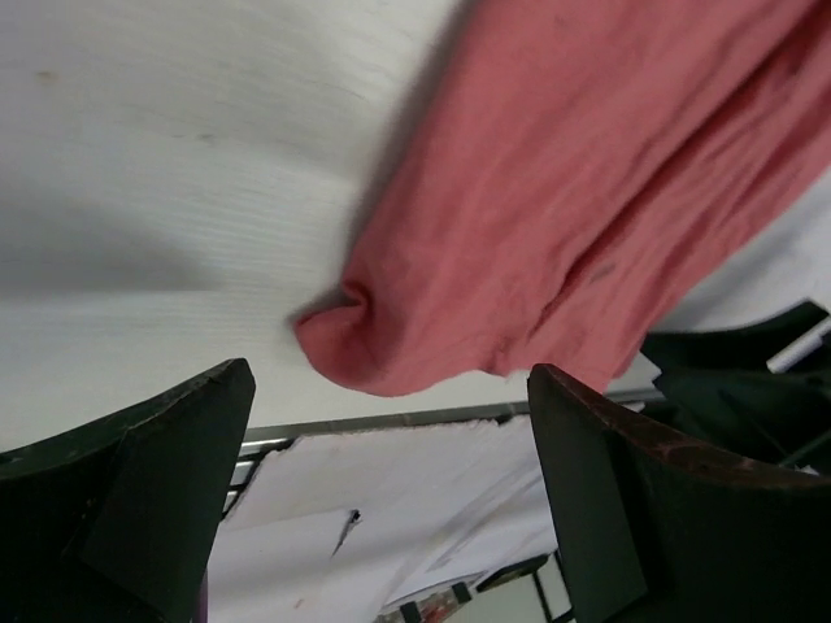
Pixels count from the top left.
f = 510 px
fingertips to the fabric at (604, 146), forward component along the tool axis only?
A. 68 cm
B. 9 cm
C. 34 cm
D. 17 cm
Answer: B. 9 cm
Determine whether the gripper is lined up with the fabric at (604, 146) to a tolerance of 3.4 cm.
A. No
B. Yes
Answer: A. No
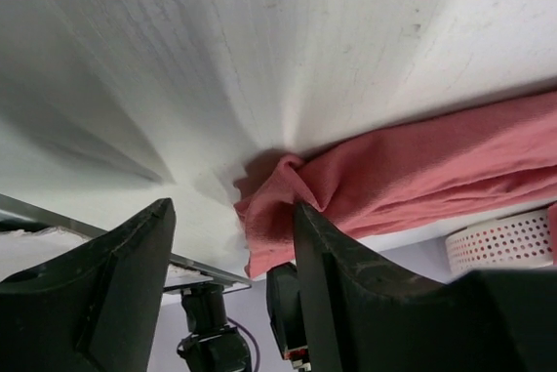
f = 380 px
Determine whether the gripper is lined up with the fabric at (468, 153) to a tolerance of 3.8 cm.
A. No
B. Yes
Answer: A. No
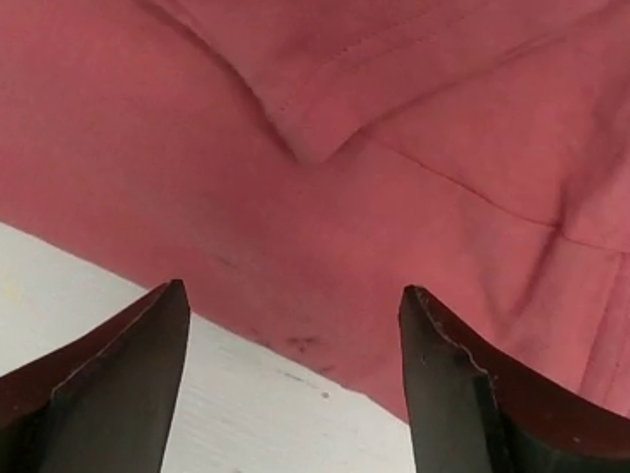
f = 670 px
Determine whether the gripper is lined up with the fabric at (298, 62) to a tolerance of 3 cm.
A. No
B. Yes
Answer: B. Yes
